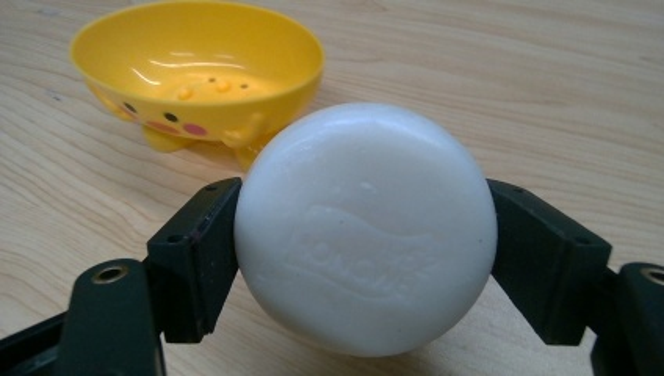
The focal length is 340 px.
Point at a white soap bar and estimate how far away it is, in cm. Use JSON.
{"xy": [365, 216], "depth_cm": 7.6}
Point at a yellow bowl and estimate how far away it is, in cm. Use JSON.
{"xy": [201, 69], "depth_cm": 19.0}
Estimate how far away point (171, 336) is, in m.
0.068
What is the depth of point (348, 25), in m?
0.258
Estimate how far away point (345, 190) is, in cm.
7.6
